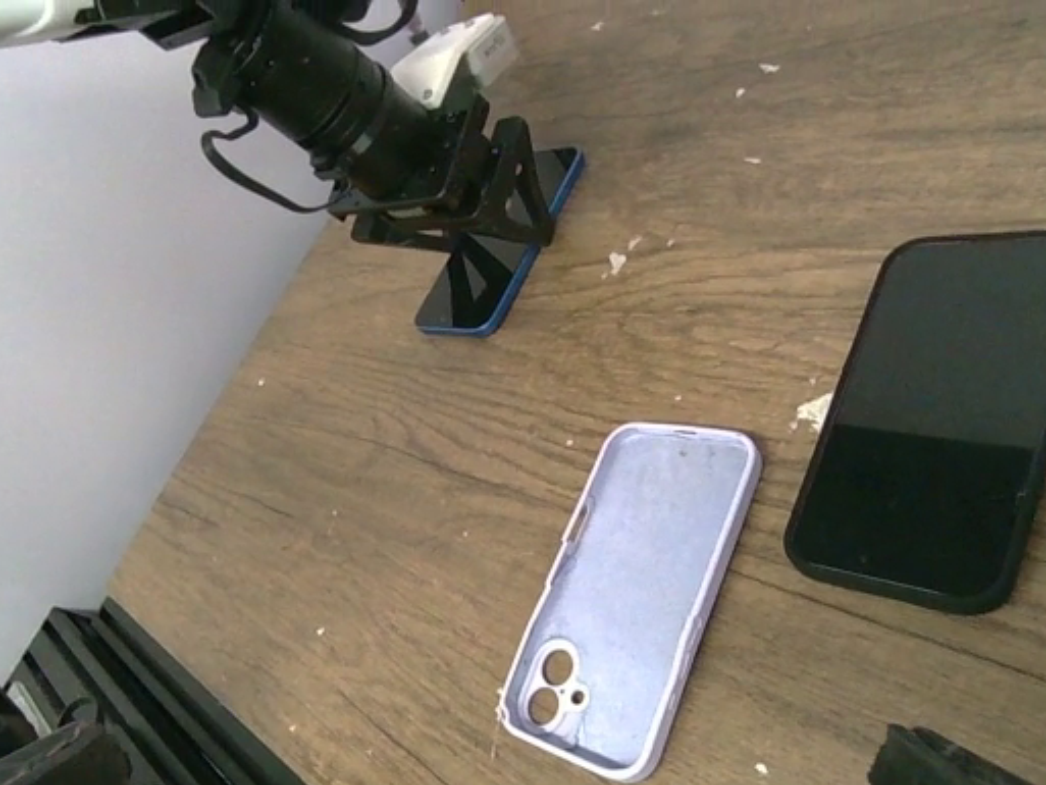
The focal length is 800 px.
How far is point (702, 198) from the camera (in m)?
0.430
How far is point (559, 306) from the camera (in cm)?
45.9
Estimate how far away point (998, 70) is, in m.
0.353
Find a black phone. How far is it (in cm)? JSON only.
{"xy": [951, 419], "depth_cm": 28.4}
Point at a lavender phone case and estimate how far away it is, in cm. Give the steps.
Pixel: (637, 590)
Opposite edges: (567, 761), (686, 426)
Size in the image = sqrt((686 - 567)**2 + (761 - 426)**2) = 356 px
True size ~ 15.4 cm
Distance = focal length * true size / size in the image = 800 * 15.4 / 356 = 34.6 cm
